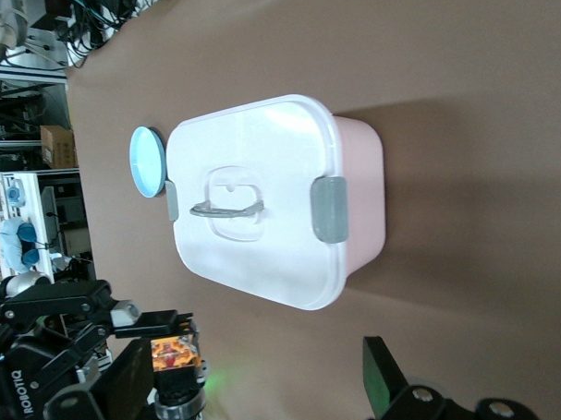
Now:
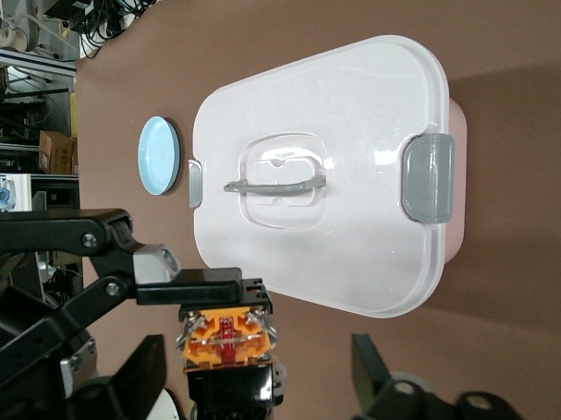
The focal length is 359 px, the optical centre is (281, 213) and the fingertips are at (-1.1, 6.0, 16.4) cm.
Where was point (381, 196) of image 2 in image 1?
[299, 220]
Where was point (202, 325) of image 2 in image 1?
[154, 347]
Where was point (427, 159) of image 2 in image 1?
[326, 196]
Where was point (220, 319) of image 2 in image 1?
[163, 343]
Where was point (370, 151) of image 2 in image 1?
[290, 186]
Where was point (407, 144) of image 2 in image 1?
[313, 183]
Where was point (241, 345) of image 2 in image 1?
[176, 356]
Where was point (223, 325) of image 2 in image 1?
[164, 346]
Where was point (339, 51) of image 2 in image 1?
[263, 104]
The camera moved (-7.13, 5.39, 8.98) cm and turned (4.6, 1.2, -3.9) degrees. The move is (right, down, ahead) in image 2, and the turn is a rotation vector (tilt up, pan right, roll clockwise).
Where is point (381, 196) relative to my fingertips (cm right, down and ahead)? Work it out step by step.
In image 1: (299, 220)
Lens distortion: small
Without the rotation = (299, 220) rotated by (-4.6, -1.2, 3.9) degrees = (290, 250)
Shift in x = 290 - 381 = -91 px
Pixels from centre = 290 - 281 = 9 px
Depth = (focal length × move right - pixels from centre × move ahead) / shift = (359 × (-7.13) - 9 × 8.98) / (-91) = (-2559.67 - 80.82) / (-91) = -2640.49 / (-91) = 29.0 cm
Right of the camera = (x - centre x) × depth / focal length = (381 - 281) × 29.0 / 359 = 8.1 cm
Down from the camera = (y - centre y) × depth / focal length = (196 - 213) × 29.0 / 359 = -1.4 cm
From the fingertips = (right, down, depth) - fingertips = (8.1, -1.4, 29.0) - (-1.1, 6.0, 16.4) = (9.2, -7.4, 12.6) cm
Between the fingers? no
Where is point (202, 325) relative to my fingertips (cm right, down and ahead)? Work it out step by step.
In image 1: (154, 347)
Lens distortion: small
Without the rotation = (154, 347) rotated by (-4.6, -1.2, 3.9) degrees = (131, 372)
Shift in x = 131 - 202 = -71 px
Pixels from centre = 131 - 281 = -150 px
Depth = (focal length × move right - pixels from centre × move ahead) / shift = (359 × (-7.13) - (-150) × 8.98) / (-71) = (-2559.67 - (-1347)) / (-71) = -1212.67 / (-71) = 17.1 cm
Right of the camera = (x - centre x) × depth / focal length = (202 - 281) × 17.1 / 359 = -3.8 cm
Down from the camera = (y - centre y) × depth / focal length = (325 - 213) × 17.1 / 359 = 5.3 cm
From the fingertips = (right, down, depth) - fingertips = (-3.8, 5.3, 17.1) - (-1.1, 6.0, 16.4) = (-2.7, -0.7, 0.7) cm
Between the fingers? maybe
